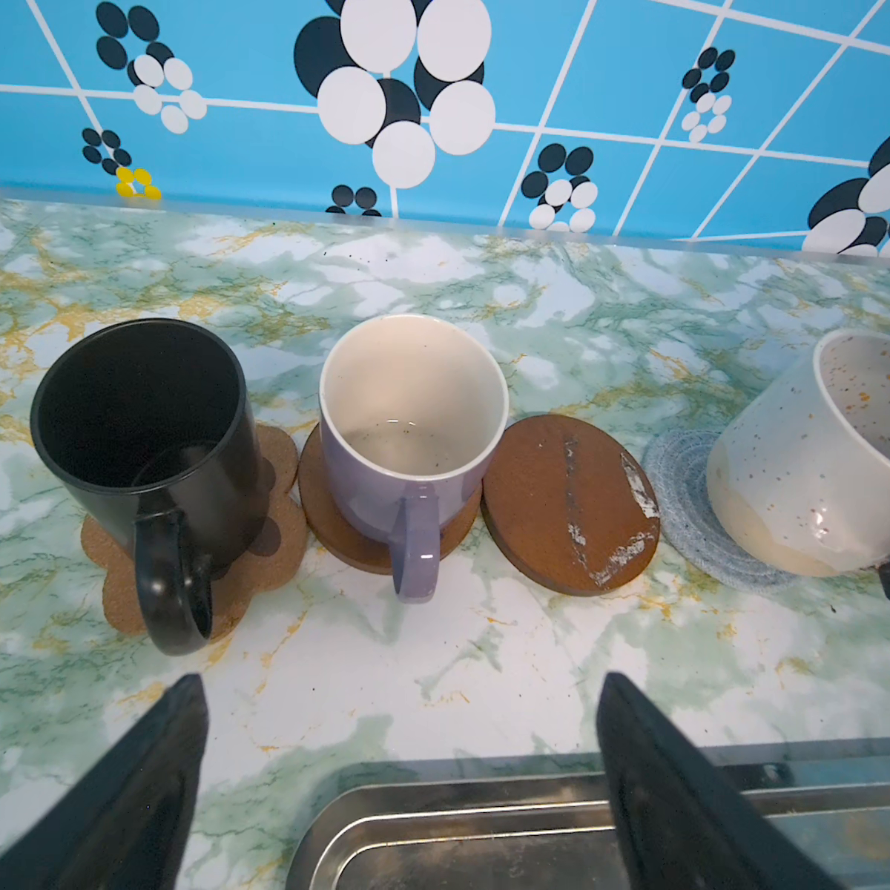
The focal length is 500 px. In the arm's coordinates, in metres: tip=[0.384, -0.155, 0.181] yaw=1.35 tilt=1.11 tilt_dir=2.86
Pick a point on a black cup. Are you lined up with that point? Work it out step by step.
Black cup: pixel (143, 424)
Going straight down, the gripper lands at: (351, 765)
Offset right in the image ≈ -0.114 m
Offset up in the image ≈ 0.134 m
Image right, in the arm's axes = (cos(yaw), sin(yaw)) = (cos(1.35), sin(1.35)) = (0.219, 0.976)
Image up, in the arm's axes = (-sin(yaw), cos(yaw)) = (-0.976, 0.219)
Move = offset right · image right + offset up · image up = -0.114 · (0.219, 0.976) + 0.134 · (-0.976, 0.219) = (-0.156, -0.082) m
Target = tip + move = (0.384, -0.155) + (-0.156, -0.082) = (0.228, -0.237) m
Distance to move = √((-0.156)² + (-0.082)²) = 0.176 m
Lined up (within 0.02 m)? 0.176 ≥ 0.02, so no
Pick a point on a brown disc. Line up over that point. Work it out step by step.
Brown disc: pixel (569, 495)
Going straight down, the gripper lands at: (351, 765)
Offset right in the image ≈ 0.125 m
Offset up in the image ≈ 0.127 m
Image right, in the arm's axes = (cos(yaw), sin(yaw)) = (cos(1.35), sin(1.35)) = (0.219, 0.976)
Image up, in the arm's axes = (-sin(yaw), cos(yaw)) = (-0.976, 0.219)
Move = offset right · image right + offset up · image up = 0.125 · (0.219, 0.976) + 0.127 · (-0.976, 0.219) = (-0.097, 0.150) m
Target = tip + move = (0.384, -0.155) + (-0.097, 0.150) = (0.287, -0.005) m
Distance to move = √((-0.097)² + 0.150²) = 0.179 m
Lined up before the move (within 0.02 m)? 0.179 ≥ 0.02, so no
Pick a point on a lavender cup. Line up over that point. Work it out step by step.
Lavender cup: pixel (410, 381)
Going straight down, the gripper lands at: (351, 765)
Offset right in the image ≈ 0.023 m
Offset up in the image ≈ 0.164 m
Image right, in the arm's axes = (cos(yaw), sin(yaw)) = (cos(1.35), sin(1.35)) = (0.219, 0.976)
Image up, in the arm's axes = (-sin(yaw), cos(yaw)) = (-0.976, 0.219)
Move = offset right · image right + offset up · image up = 0.023 · (0.219, 0.976) + 0.164 · (-0.976, 0.219) = (-0.155, 0.058) m
Target = tip + move = (0.384, -0.155) + (-0.155, 0.058) = (0.229, -0.097) m
Distance to move = √((-0.155)² + 0.058²) = 0.165 m
Lined up before the move (within 0.02 m)? 0.165 ≥ 0.02, so no
